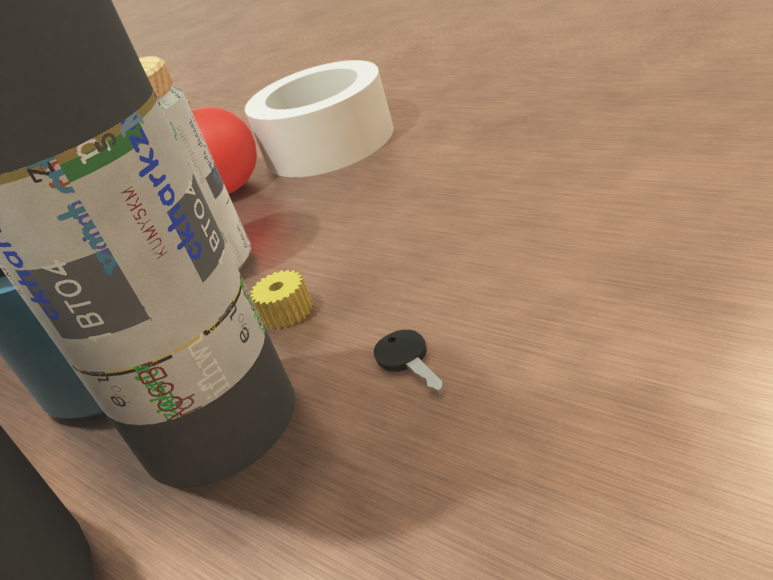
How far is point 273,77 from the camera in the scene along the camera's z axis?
0.755 meters

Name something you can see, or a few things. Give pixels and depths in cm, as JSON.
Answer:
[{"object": "gear", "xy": [281, 299], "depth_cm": 35.5}]

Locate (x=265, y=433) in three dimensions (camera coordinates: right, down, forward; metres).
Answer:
(-0.052, 0.062, 0.291)

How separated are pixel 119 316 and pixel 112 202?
42 mm

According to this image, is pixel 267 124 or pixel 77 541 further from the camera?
pixel 267 124

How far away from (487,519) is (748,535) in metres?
0.083

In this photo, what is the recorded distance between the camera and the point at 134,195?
0.733 feet

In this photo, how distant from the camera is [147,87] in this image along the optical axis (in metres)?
0.231

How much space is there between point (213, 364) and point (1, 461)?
77 millimetres

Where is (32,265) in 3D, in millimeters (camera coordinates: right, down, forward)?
(-117, -8, 223)

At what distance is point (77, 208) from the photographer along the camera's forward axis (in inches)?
8.42

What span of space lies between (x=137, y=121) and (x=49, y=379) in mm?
162

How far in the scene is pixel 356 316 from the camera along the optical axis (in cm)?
35.6

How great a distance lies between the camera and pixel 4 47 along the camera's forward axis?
18.7cm

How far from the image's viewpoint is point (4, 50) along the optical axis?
18.8cm

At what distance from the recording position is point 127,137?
218 millimetres

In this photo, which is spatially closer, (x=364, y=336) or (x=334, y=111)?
(x=364, y=336)

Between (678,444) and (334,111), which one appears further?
(334,111)
